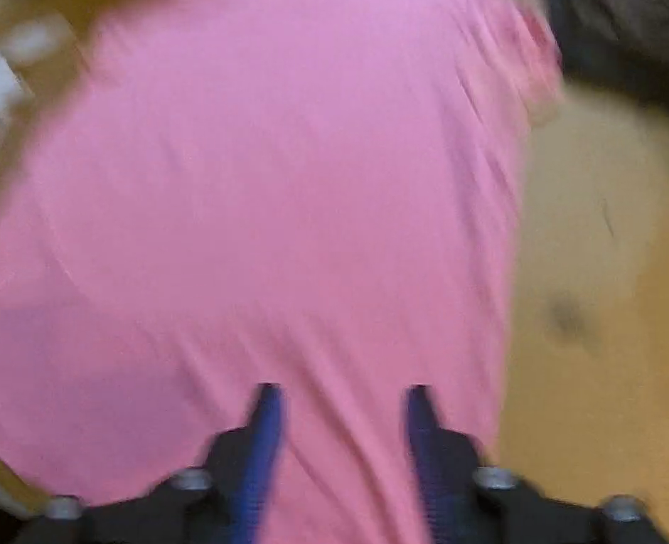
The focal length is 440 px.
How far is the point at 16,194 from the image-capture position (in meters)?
0.302

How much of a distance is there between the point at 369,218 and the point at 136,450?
0.595 feet

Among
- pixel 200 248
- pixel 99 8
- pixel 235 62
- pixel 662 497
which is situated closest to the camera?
pixel 662 497

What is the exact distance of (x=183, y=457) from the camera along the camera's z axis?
0.195 meters

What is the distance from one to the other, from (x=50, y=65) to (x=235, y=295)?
1.389 feet

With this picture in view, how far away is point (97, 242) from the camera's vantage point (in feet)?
0.862

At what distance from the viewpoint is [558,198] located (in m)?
0.242

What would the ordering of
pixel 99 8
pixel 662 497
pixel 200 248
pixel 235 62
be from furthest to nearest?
1. pixel 99 8
2. pixel 235 62
3. pixel 200 248
4. pixel 662 497

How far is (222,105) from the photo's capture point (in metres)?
0.306

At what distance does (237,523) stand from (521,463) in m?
0.159

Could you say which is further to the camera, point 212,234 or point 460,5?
point 460,5

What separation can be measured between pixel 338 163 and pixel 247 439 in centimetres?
20.6

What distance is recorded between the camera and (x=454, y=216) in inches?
9.55

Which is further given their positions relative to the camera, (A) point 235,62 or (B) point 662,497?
(A) point 235,62

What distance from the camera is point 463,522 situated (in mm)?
70

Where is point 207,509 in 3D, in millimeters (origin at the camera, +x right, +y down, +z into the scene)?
(-25, 46, 73)

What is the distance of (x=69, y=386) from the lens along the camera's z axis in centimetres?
22.0

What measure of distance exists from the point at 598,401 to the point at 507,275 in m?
0.084

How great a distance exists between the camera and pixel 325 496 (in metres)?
0.182

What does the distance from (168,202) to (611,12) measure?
1.275 feet

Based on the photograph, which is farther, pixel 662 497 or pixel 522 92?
pixel 522 92

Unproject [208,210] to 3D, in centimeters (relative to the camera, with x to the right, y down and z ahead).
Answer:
(-7.8, -3.9, 26.4)

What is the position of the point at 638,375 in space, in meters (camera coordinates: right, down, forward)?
(0.163, 0.054, 0.189)
